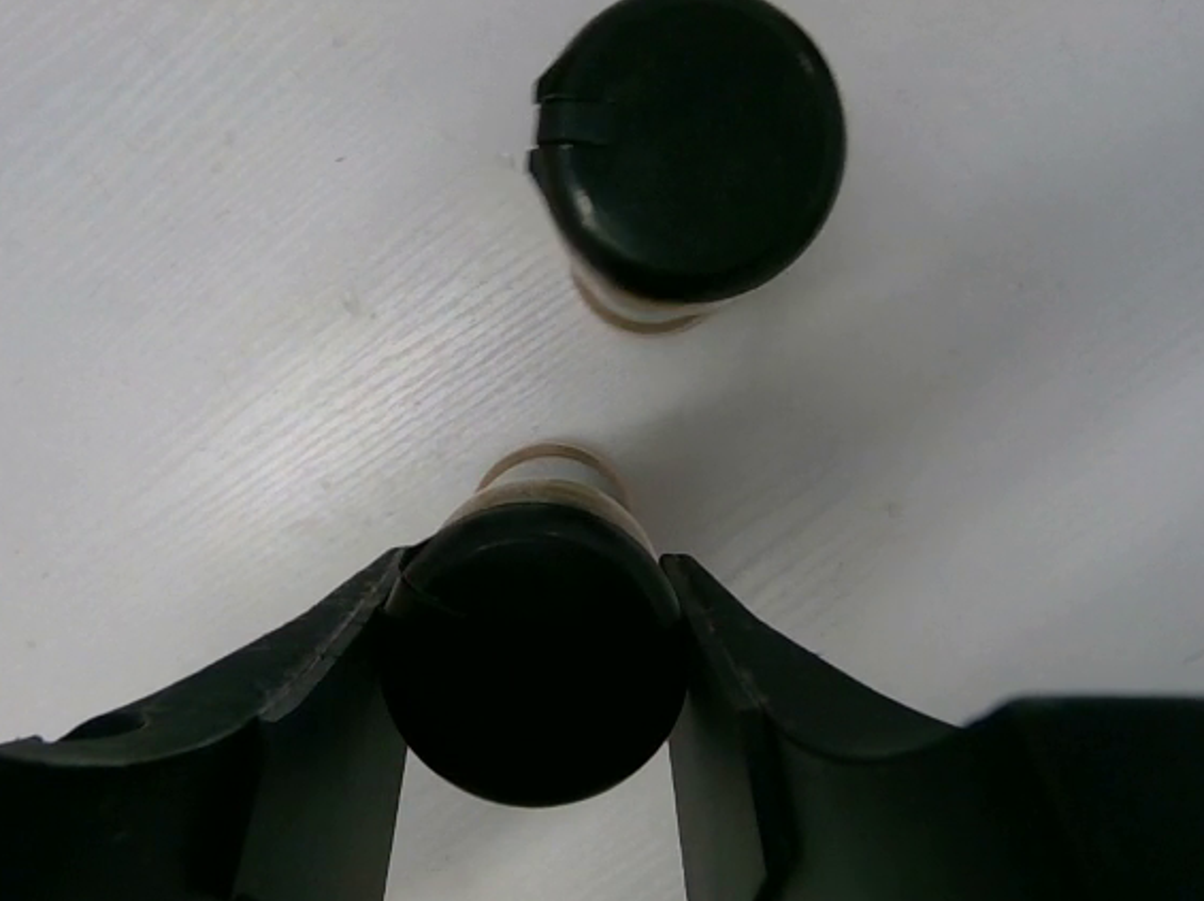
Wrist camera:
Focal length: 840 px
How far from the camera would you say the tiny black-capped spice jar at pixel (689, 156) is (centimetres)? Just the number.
10.4

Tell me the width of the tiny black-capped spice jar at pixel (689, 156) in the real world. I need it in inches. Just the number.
1.5

